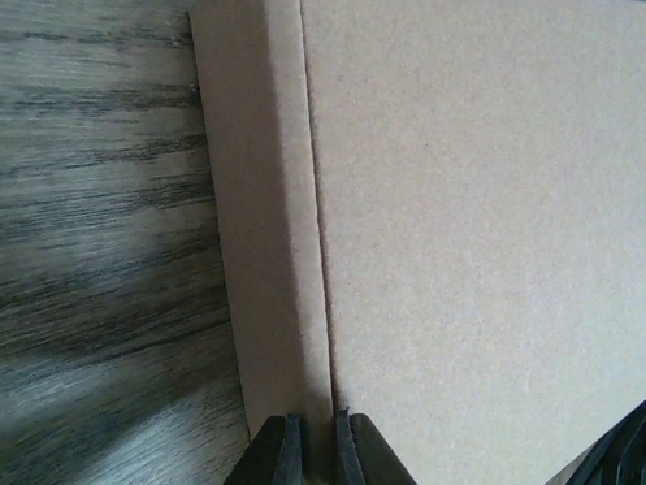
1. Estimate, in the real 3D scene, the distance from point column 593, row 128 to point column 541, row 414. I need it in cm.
roughly 7.8 centimeters
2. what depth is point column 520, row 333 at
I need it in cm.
roughly 12.5 centimeters
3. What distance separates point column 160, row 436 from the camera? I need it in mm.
roughly 102 millimeters
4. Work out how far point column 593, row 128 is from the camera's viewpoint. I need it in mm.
roughly 133 millimeters
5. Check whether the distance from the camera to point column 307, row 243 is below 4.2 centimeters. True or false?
false
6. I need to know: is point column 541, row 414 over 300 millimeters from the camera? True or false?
false
